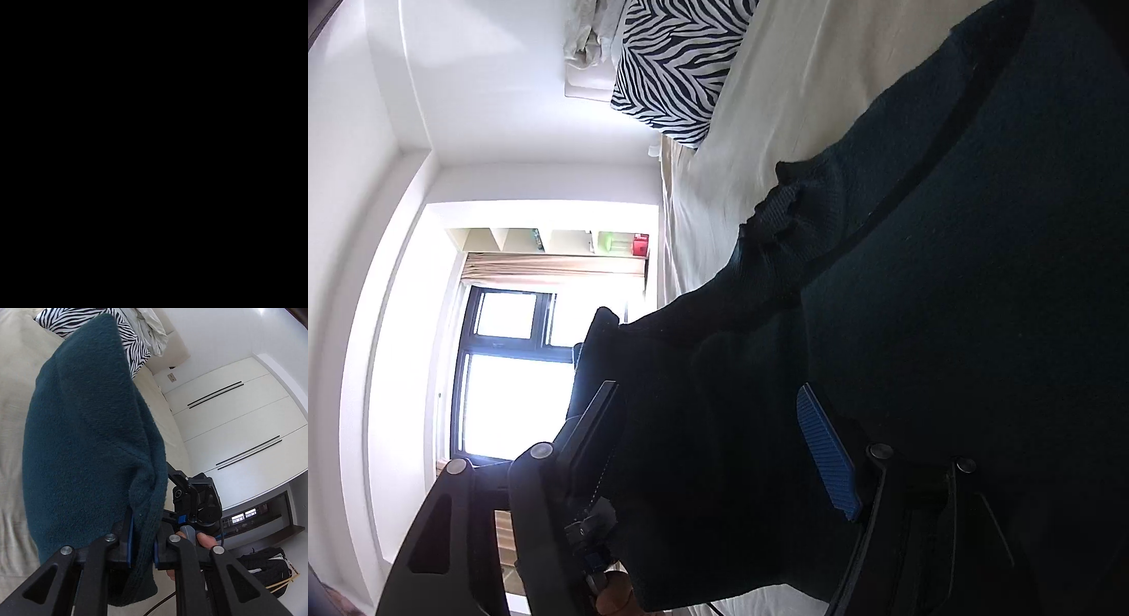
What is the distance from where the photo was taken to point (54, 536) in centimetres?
10.1

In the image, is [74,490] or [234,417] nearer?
[74,490]

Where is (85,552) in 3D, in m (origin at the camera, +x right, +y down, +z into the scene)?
(-0.037, 0.049, 0.061)

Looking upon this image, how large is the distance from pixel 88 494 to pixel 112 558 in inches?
2.47

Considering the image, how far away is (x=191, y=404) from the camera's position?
1.994 metres

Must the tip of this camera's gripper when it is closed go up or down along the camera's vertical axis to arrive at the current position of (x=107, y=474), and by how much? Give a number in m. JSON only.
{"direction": "up", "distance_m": 0.033}

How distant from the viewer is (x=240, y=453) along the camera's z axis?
1565mm

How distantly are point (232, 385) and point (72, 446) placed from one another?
2335mm

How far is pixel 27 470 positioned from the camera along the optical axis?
10.9cm

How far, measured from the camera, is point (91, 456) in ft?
0.357

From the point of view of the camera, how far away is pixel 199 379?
1982 mm

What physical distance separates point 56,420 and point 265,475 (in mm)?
1911

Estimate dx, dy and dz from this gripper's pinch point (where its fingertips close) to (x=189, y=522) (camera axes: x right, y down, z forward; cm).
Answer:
(7.8, 6.6, 11.2)

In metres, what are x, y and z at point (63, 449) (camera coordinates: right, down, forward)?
(-0.077, -0.012, 0.108)

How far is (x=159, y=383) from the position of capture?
6.681 ft

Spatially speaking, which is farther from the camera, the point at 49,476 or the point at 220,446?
the point at 220,446

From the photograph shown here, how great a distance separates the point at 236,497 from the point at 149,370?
184.4 centimetres

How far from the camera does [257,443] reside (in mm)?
1464

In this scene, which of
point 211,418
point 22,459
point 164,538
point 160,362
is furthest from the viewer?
point 211,418

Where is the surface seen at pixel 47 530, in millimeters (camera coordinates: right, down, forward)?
(-103, 66, 101)

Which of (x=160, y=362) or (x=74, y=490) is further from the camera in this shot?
(x=160, y=362)

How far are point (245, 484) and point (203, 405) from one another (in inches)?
47.14

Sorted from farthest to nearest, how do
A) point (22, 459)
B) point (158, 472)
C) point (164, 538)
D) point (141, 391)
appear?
1. point (141, 391)
2. point (22, 459)
3. point (158, 472)
4. point (164, 538)

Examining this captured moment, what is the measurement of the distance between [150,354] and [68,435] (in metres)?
0.871

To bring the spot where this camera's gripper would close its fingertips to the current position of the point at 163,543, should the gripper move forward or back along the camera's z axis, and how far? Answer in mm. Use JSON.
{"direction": "back", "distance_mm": 53}

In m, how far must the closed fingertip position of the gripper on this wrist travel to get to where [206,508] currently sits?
0.129

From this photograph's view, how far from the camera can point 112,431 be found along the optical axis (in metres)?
0.103
